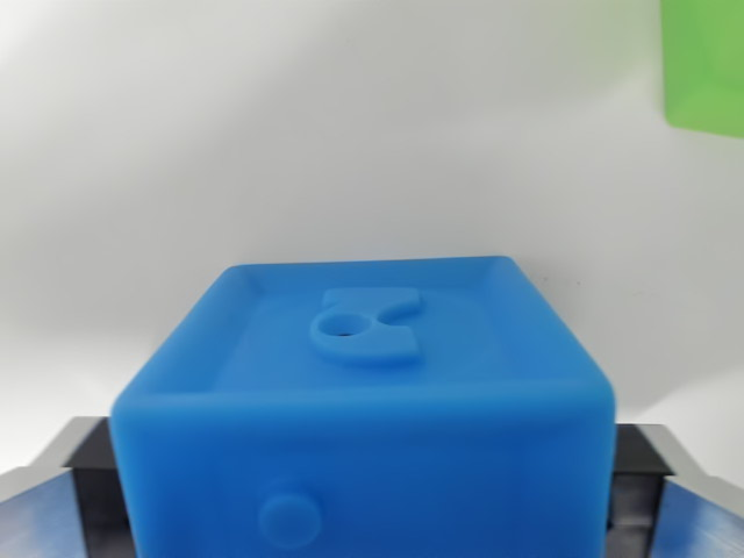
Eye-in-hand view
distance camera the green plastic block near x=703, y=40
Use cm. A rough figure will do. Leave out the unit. 9
